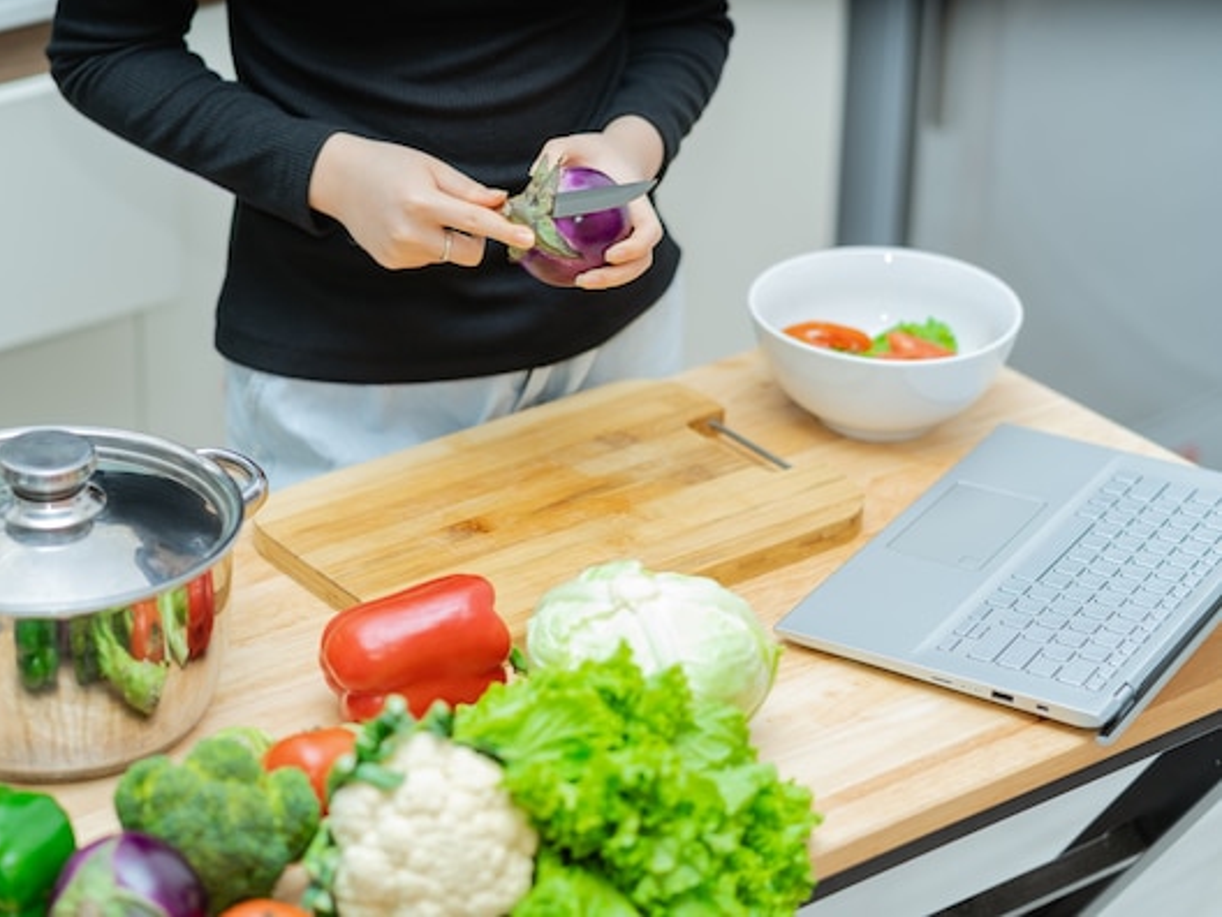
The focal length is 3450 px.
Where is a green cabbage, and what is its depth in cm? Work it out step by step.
Pixel: (658, 631)
Edge pixels: (538, 603), (778, 656)
Apparent span = sqrt((778 - 538)^2 + (656 - 603)^2) = 246 px
Actual span ≈ 14.2 cm
Depth = focal length * actual span / apparent span = 3450 * 14.2 / 246 = 199.1 cm
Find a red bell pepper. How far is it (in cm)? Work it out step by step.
Pixel: (417, 647)
Edge pixels: (322, 672), (505, 624)
Apparent span = sqrt((505 - 322)^2 + (672 - 624)^2) = 189 px
Actual span ≈ 11.0 cm
Depth = focal length * actual span / apparent span = 3450 * 11.0 / 189 = 200.8 cm
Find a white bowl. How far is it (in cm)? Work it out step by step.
Pixel: (875, 311)
Edge pixels: (755, 329), (1012, 343)
Apparent span = sqrt((1012 - 755)^2 + (343 - 329)^2) = 257 px
Actual span ≈ 18.5 cm
Depth = focal length * actual span / apparent span = 3450 * 18.5 / 257 = 248.3 cm
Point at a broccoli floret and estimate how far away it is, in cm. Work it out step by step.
Pixel: (223, 811)
Edge pixels: (121, 776), (306, 844)
Apparent span = sqrt((306 - 121)^2 + (844 - 776)^2) = 197 px
Actual span ≈ 10.3 cm
Depth = focal length * actual span / apparent span = 3450 * 10.3 / 197 = 180.4 cm
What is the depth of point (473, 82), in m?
2.371
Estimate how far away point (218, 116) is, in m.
2.279
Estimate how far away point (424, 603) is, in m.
2.016
